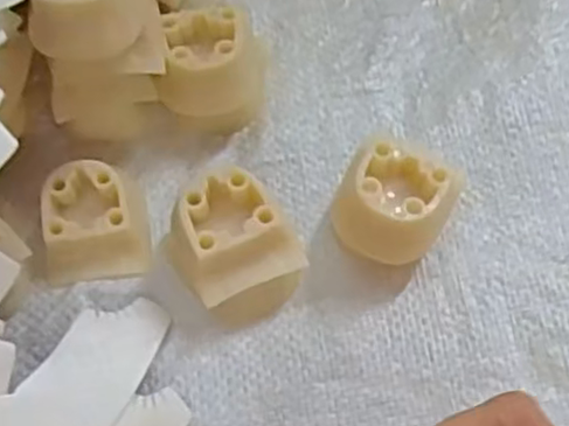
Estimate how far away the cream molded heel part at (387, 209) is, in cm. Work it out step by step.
Edge pixels: (420, 149), (365, 259)
True size ≈ 4.3 cm
Size in pixels = √((420 - 365)² + (259 - 149)²) = 123 px
Focal length ≈ 770 px
Distance = focal length · true size / size in pixels = 770 · 4.3 / 123 = 26.9 cm
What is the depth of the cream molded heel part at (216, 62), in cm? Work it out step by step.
Edge pixels: (216, 6), (216, 132)
True size ≈ 4.7 cm
Size in pixels = 132 - 6 = 126 px
Distance = focal length · true size / size in pixels = 770 · 4.7 / 126 = 28.7 cm
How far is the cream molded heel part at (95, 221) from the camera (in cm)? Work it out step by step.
Edge pixels: (90, 159), (90, 281)
True size ≈ 4.4 cm
Size in pixels = 281 - 159 = 122 px
Distance = focal length · true size / size in pixels = 770 · 4.4 / 122 = 27.8 cm
